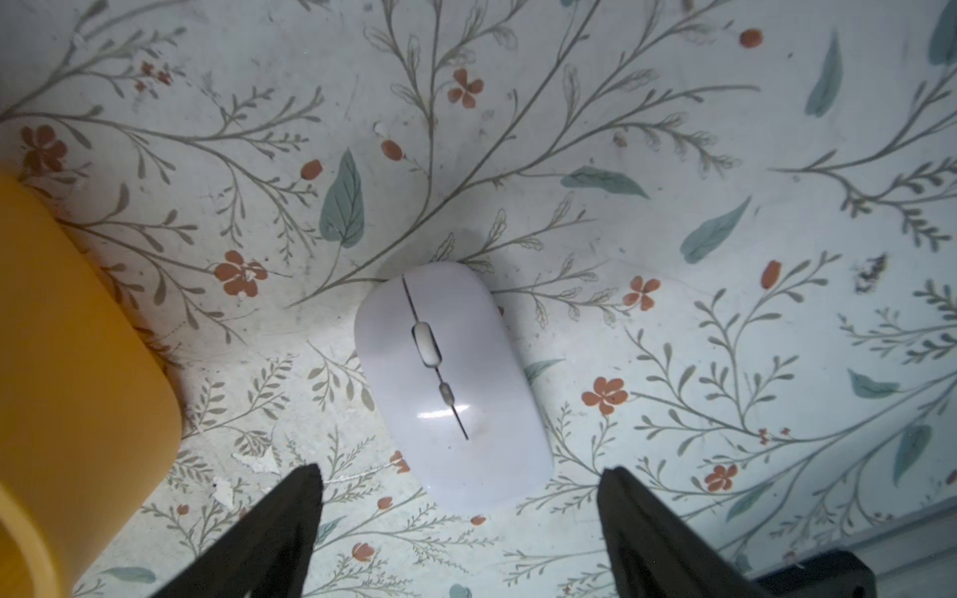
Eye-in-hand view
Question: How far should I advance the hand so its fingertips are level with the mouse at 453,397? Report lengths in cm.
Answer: 3.6

